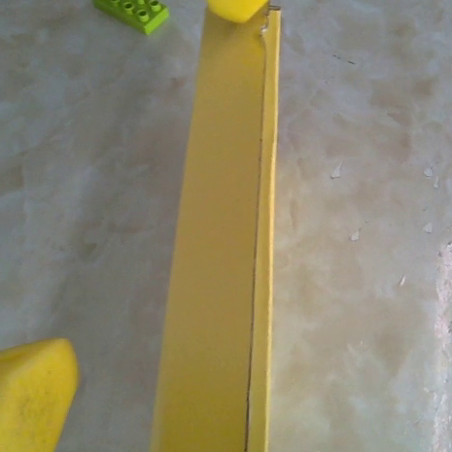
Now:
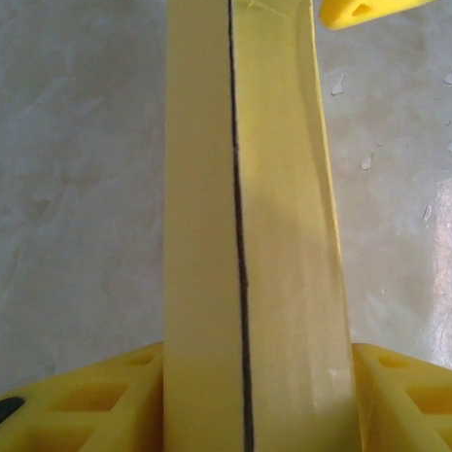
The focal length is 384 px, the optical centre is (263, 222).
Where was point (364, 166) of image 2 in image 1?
[353, 238]
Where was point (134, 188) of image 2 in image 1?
[165, 239]
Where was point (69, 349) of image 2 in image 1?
[98, 367]
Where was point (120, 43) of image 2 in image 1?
[166, 123]
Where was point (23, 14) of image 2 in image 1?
[94, 95]
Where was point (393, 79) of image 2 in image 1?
[382, 169]
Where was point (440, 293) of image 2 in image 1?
[410, 349]
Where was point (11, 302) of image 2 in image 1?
[56, 324]
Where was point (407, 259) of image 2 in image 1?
[383, 318]
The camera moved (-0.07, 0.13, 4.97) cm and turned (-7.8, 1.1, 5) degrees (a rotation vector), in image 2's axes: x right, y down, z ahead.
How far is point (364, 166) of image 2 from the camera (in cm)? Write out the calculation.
Same point in image 1: (353, 238)
Lens distortion: small
Without the rotation = (353, 238) rotated by (7.8, -1.1, -5) degrees = (344, 178)
Shift in x = 344 - 364 = -20 px
Pixels from centre = 344 - 263 = 81 px
Depth = (focal length * move right - pixels from centre * move ahead) / shift = (384 * (-0.07) - 81 * 4.97) / (-20) = (-26.88 - 402.57) / (-20) = -429.45 / (-20) = 21.5 cm
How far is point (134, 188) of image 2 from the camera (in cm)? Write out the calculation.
Same point in image 1: (165, 239)
Lens distortion: small
Without the rotation = (165, 239) rotated by (7.8, -1.1, -5) degrees = (157, 196)
Shift in x = 157 - 134 = 23 px
Pixels from centre = 157 - 263 = -106 px
Depth = (focal length * move right - pixels from centre * move ahead) / shift = (384 * (-0.07) - (-106) * 4.97) / 23 = (-26.88 - (-526.82)) / 23 = 499.94 / 23 = 21.7 cm
